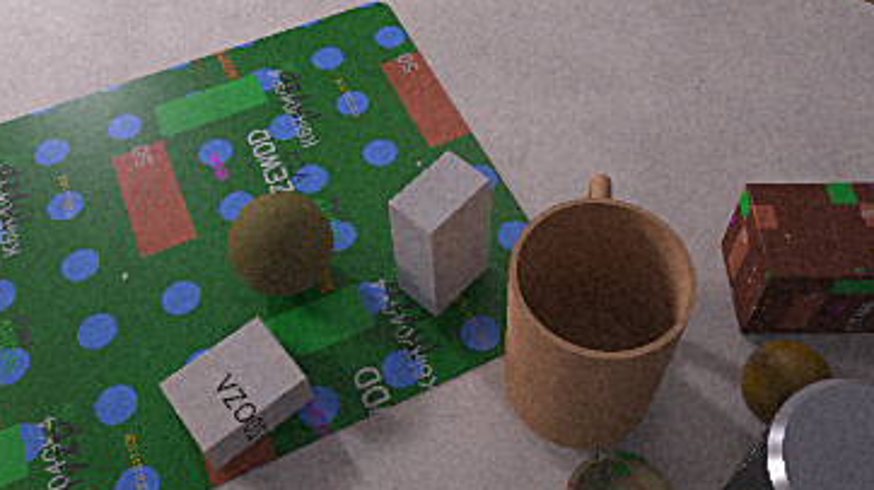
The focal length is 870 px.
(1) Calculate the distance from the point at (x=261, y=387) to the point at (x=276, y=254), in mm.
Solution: 66
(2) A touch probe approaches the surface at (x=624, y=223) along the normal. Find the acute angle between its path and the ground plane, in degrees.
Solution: 1
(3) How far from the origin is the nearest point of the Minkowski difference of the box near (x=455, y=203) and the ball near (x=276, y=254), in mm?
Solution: 36
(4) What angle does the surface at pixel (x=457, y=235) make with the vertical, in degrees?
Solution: 0
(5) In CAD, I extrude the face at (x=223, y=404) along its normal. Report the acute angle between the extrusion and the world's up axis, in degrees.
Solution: 0
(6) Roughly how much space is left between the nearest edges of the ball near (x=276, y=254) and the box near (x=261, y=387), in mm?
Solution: 15
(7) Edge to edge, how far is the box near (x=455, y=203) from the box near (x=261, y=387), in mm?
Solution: 73
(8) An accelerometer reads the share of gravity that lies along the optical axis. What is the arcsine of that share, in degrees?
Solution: 57
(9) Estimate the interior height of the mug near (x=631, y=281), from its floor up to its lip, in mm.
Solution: 98
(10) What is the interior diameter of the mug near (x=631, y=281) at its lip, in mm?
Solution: 74
